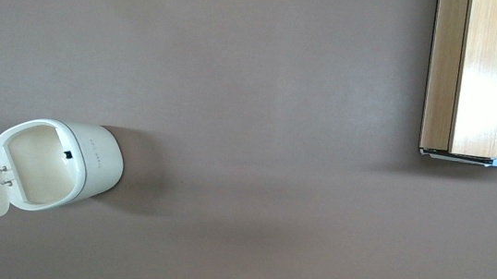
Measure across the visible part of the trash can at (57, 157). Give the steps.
Real span ≈ 12.5 cm
Opposite edges: (53, 119), (63, 204)
Span in pixels = sqrt((63 - 53)^2 + (204 - 119)^2) = 86 px
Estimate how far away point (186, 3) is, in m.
0.616
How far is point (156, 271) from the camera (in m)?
0.661
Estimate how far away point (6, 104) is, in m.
0.653
